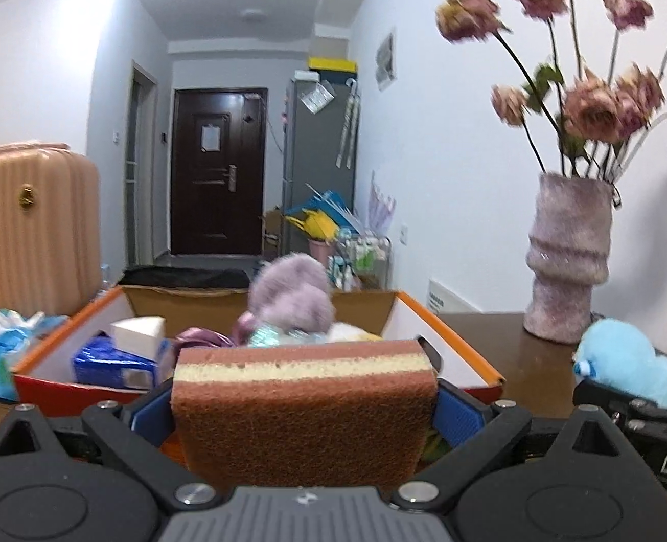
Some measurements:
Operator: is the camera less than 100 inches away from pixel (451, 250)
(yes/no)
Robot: yes
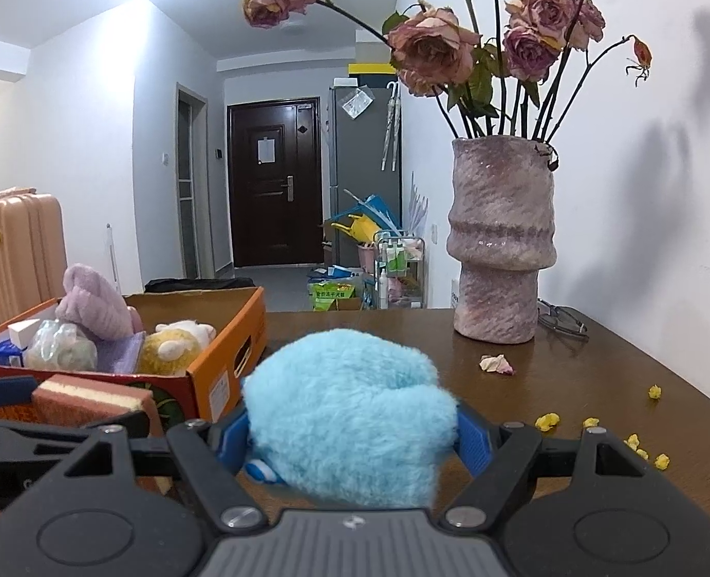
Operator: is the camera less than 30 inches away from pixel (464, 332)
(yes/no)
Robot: yes
